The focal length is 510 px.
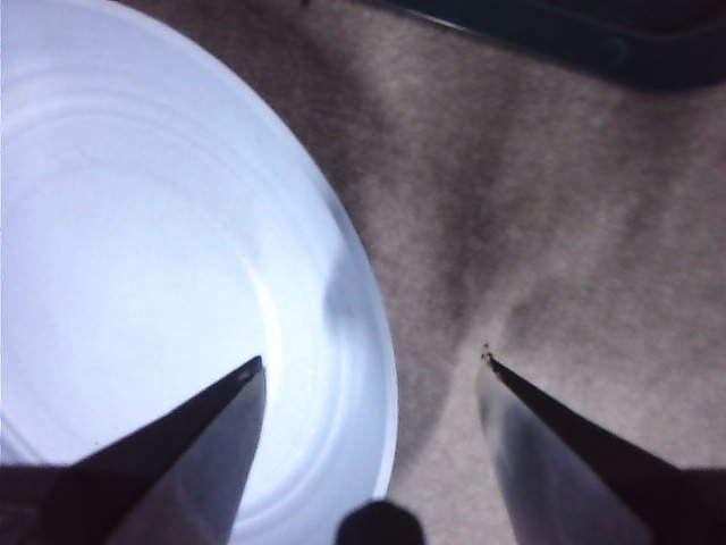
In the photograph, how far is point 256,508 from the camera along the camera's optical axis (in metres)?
0.175

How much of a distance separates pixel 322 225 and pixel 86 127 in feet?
0.255

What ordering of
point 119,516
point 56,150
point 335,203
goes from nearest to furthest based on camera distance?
point 119,516, point 335,203, point 56,150

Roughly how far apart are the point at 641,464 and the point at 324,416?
0.316 ft

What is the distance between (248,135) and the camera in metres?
0.136

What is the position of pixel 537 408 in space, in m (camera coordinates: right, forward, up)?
(0.033, 0.101, -0.027)

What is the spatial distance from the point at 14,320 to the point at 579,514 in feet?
0.633

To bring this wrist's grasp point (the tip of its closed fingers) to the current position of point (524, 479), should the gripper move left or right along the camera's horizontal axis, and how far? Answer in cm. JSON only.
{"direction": "right", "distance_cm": 3.1}

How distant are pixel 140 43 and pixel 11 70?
0.047m

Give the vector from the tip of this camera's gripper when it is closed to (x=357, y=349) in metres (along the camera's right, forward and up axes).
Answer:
(-0.004, 0.011, 0.004)

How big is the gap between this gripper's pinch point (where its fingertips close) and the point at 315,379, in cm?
3.0

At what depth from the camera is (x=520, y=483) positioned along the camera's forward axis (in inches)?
4.13

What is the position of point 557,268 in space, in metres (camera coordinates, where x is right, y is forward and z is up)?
(0.048, 0.131, 0.001)

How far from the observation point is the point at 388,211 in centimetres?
13.8

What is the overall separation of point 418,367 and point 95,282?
11.0 cm

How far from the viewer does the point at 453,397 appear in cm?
14.9

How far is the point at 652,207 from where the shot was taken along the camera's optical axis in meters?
0.122

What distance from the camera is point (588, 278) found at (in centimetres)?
13.0

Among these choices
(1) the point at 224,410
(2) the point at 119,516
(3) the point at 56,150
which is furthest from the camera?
(3) the point at 56,150

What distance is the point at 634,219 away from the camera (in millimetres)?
124

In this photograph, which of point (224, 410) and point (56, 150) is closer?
point (224, 410)

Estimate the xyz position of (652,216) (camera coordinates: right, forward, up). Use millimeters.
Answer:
(67, 122, 13)

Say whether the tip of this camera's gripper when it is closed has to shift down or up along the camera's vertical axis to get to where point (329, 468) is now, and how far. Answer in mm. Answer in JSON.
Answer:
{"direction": "down", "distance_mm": 35}

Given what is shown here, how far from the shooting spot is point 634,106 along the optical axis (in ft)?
0.384

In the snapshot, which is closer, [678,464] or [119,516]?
[119,516]
